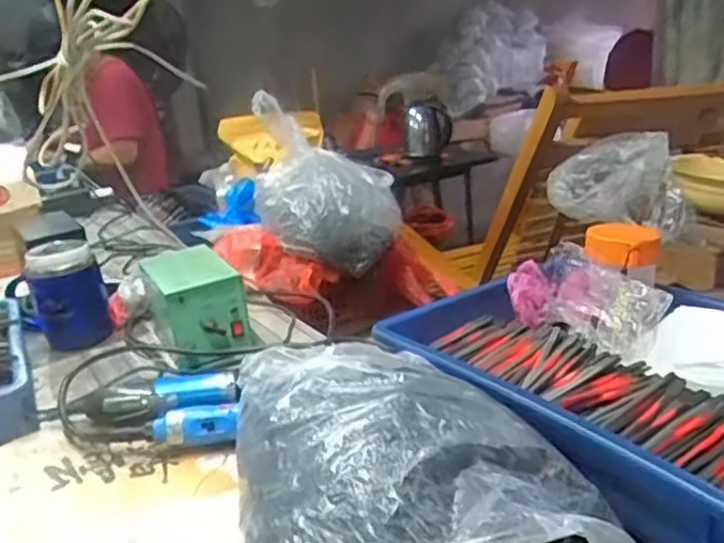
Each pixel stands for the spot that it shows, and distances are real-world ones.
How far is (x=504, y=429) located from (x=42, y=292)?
620 mm

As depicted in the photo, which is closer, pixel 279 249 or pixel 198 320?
pixel 198 320

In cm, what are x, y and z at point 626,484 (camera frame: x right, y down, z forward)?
(18.1, 14.6, 47.6)

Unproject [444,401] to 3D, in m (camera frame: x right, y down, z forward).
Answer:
(0.062, 0.098, 0.525)

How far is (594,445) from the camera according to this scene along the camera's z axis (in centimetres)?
48.5

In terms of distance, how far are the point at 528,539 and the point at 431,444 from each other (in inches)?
4.96

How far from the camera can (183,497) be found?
58.0cm

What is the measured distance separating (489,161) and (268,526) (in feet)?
7.35

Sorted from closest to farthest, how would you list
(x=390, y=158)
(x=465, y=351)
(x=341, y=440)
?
(x=341, y=440), (x=465, y=351), (x=390, y=158)

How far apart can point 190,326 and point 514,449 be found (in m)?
0.44

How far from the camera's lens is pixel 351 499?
458 mm

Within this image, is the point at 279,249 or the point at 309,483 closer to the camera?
the point at 309,483

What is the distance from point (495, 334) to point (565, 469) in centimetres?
23.5

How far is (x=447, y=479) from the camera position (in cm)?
47.6

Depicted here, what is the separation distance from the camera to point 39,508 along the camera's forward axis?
58.6 centimetres

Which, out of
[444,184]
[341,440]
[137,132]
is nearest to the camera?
[341,440]

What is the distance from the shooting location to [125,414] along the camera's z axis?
66.2 centimetres

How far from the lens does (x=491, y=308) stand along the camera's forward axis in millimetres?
738

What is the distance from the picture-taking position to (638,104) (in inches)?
42.51

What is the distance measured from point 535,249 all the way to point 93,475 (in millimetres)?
974

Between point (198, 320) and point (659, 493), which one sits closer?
point (659, 493)

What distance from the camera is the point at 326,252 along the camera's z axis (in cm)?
104.9

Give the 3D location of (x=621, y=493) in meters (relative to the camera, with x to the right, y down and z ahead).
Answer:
(0.182, 0.155, 0.485)
